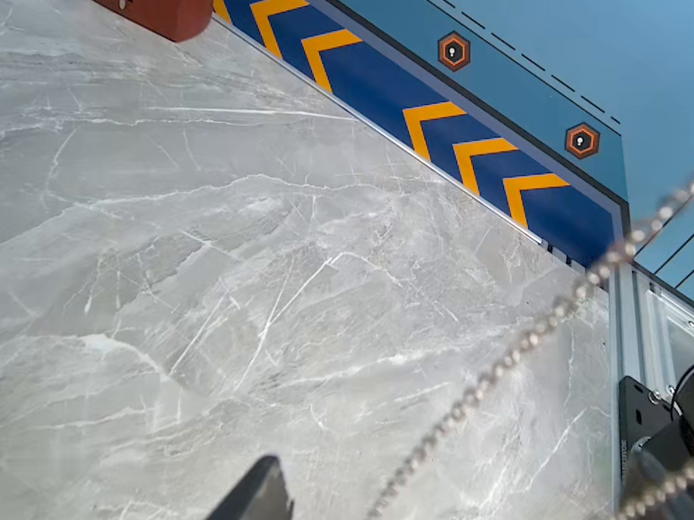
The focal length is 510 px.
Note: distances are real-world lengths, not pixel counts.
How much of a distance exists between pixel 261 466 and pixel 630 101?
1.964ft

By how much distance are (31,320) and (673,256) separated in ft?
2.19

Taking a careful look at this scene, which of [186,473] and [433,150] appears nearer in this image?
[186,473]

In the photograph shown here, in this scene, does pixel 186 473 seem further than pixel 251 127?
No

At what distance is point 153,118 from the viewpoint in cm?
48.6

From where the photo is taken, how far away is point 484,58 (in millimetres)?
591

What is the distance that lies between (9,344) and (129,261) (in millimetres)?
79

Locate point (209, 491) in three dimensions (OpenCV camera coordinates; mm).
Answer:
(-69, 114, 314)

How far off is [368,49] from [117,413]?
495 millimetres

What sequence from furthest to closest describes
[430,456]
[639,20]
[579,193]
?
[579,193]
[639,20]
[430,456]

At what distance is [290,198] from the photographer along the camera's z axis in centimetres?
48.5

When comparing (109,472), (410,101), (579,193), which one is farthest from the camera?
(410,101)

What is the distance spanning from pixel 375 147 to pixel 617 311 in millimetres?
340

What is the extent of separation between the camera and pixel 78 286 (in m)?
0.36

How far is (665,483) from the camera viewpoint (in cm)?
7.8

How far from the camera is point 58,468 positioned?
0.984ft

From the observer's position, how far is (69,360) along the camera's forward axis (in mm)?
334

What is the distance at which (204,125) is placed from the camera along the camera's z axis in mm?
504

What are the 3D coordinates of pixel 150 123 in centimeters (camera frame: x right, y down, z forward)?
(-16.4, -11.5, 47.9)

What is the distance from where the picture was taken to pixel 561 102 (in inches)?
22.60

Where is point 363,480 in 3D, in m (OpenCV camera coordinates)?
(0.015, 0.128, 0.344)

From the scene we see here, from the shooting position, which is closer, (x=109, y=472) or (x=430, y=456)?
(x=109, y=472)

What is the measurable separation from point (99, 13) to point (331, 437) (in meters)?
0.46
